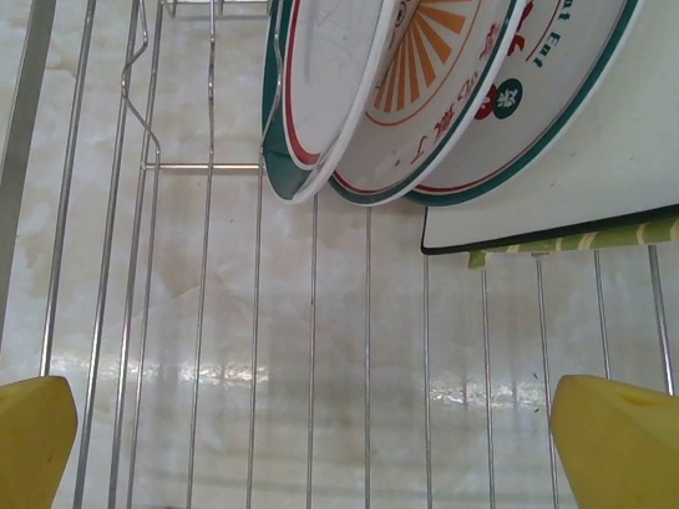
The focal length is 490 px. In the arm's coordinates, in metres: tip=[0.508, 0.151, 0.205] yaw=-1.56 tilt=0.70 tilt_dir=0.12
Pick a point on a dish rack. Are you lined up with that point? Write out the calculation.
Dish rack: pixel (211, 285)
Going straight down, the gripper lands at: (342, 359)
Gap right in the image ≈ -0.078 m
Gap up in the image ≈ 0.043 m
Image right, in the arm's axes = (cos(yaw), sin(yaw)) = (cos(-1.56), sin(-1.56)) = (0.011, -1.000)
Image up, in the arm's axes = (-sin(yaw), cos(yaw)) = (1.000, 0.011)
Move = gap right × image right + gap up × image up = -0.078 × (0.011, -1.000) + 0.043 × (1.000, 0.011) = (0.042, 0.078) m
New position = tip + move = (0.508, 0.151) + (0.042, 0.078) = (0.550, 0.229) m
Length of the move = √(0.042² + 0.078²) = 0.089 m
Lined up (within 0.02 m)? 0.089 ≥ 0.02, so no
